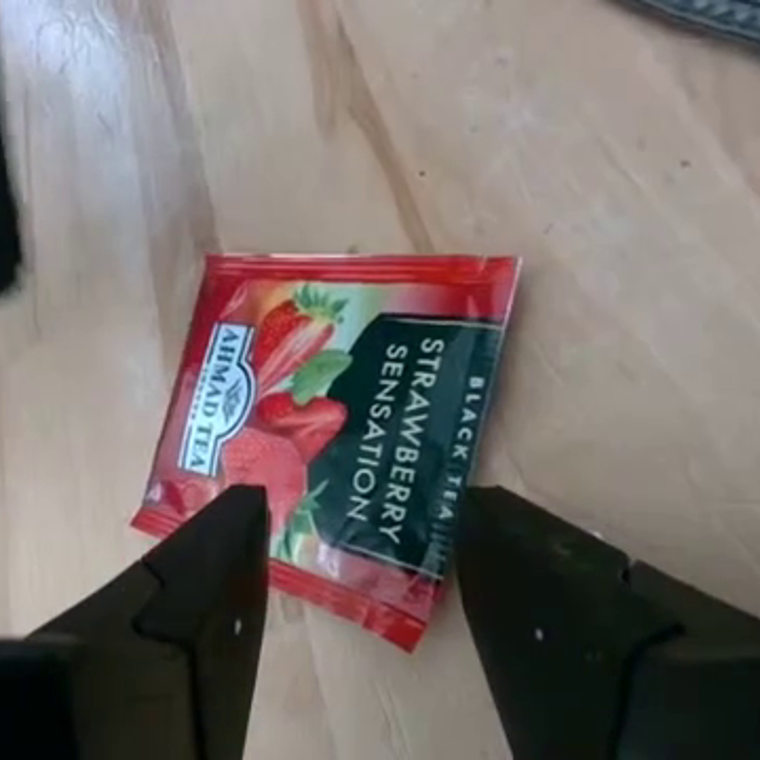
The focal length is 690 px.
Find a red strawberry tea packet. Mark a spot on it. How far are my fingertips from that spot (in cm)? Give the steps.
Where the fingertips would meet: pixel (363, 500), depth ≈ 10.9 cm
Red strawberry tea packet: pixel (343, 345), depth ≈ 12.3 cm
Forward = object depth − fingertip depth = 12.3 − 10.9 = 1.4 cm
Right of the fingertips ≈ -0.2 cm
Down from the fingertips ≈ -2.5 cm
Straight-line distance = √(forward² + right² + down²) = √(1.4² + (-0.2)² + (-2.5)²) = 2.9 cm
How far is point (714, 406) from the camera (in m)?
0.089
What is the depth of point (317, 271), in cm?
12.9
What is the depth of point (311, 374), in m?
0.126
